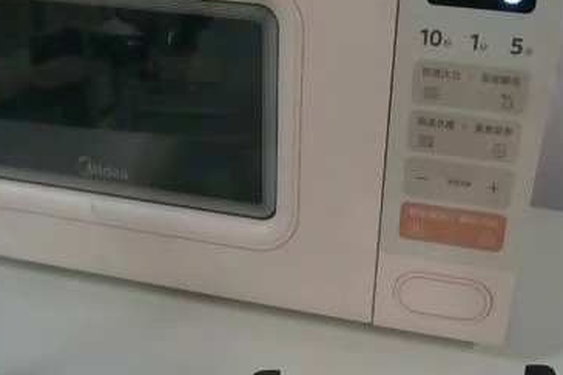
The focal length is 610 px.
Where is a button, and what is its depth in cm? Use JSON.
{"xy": [440, 296], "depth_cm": 35.6}
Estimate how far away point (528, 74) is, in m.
0.30
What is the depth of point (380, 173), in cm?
33.5
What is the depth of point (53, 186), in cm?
38.8
